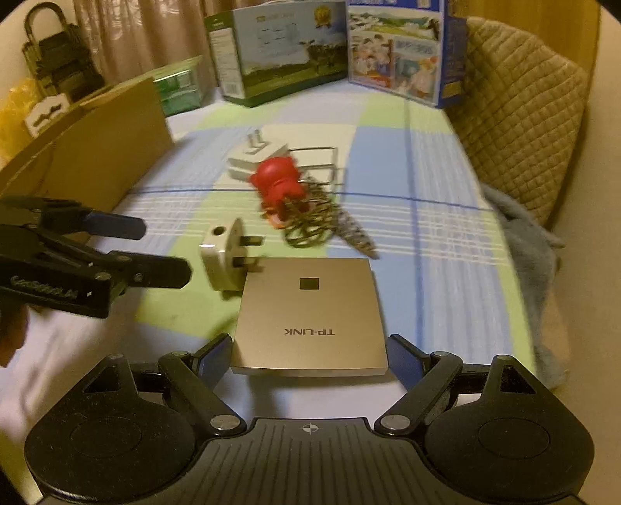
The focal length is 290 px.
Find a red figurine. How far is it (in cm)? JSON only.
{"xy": [274, 179], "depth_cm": 25.6}
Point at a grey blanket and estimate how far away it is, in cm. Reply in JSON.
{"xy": [531, 244], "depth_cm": 49.7}
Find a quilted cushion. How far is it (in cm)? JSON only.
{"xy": [516, 120], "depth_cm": 46.9}
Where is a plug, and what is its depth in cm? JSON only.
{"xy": [244, 156], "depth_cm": 30.0}
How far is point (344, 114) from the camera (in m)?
0.422
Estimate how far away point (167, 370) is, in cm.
7.9
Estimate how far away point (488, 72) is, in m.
0.418
